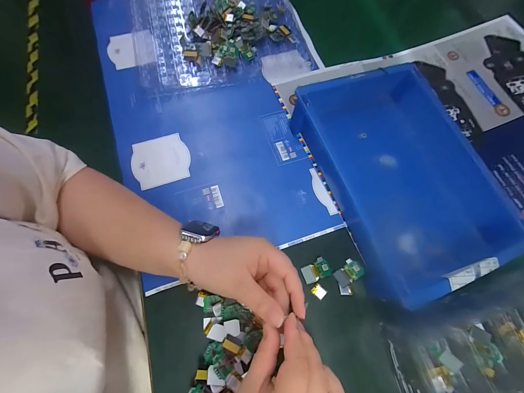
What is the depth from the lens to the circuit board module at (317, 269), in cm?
33.8
